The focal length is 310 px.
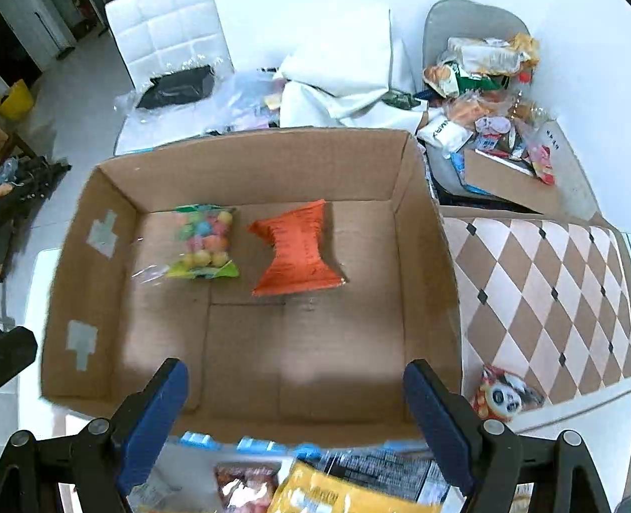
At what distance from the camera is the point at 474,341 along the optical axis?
0.289 metres

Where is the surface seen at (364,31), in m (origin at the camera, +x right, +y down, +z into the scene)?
(0.145, -0.629, 0.684)

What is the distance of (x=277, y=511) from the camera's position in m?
0.212

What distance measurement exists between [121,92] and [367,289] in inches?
92.97

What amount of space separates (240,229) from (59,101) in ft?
9.988

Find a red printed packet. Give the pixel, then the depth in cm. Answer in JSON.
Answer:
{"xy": [247, 495], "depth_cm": 23.2}

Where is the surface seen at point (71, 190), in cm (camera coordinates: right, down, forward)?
(-138.5, -41.6, 133.5)

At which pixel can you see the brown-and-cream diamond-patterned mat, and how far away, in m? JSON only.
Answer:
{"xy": [541, 289], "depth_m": 0.306}

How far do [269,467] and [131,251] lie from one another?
0.959 ft

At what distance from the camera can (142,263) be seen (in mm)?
324

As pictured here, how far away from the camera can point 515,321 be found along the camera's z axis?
0.294 meters

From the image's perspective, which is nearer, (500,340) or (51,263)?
(500,340)

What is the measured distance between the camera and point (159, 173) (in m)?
0.287

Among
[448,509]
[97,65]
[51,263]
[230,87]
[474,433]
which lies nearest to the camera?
[474,433]

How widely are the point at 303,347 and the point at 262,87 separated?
715 mm

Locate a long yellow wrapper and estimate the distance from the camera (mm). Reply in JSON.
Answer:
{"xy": [351, 508], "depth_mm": 203}

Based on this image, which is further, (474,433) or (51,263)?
(51,263)

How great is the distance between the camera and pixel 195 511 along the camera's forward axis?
221 millimetres

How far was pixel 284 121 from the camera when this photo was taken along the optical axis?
714mm

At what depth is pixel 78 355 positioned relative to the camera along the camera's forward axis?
230mm
